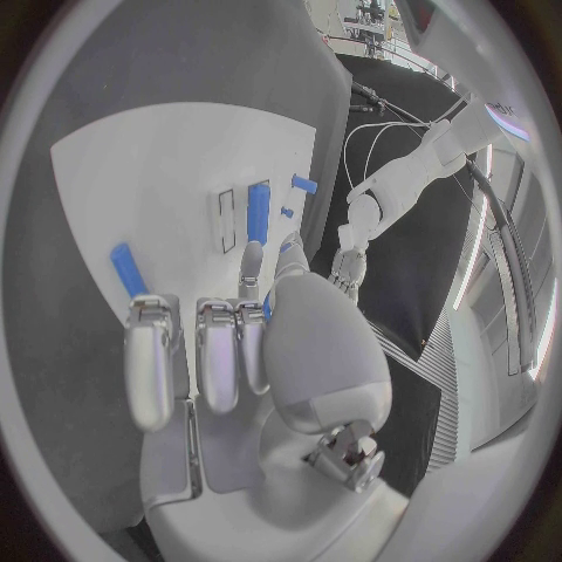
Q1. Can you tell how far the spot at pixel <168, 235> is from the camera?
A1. 112 mm.

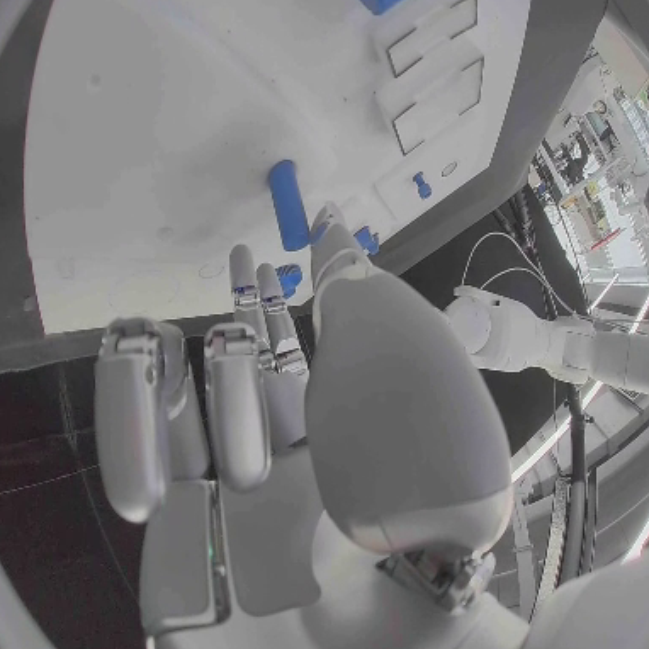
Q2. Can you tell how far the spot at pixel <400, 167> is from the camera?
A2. 178 mm.

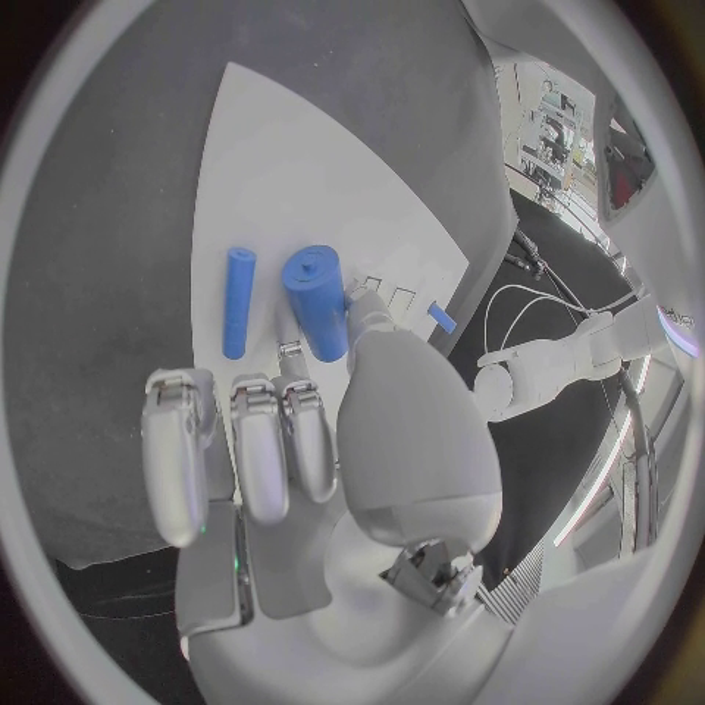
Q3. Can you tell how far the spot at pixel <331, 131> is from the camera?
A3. 83 mm.

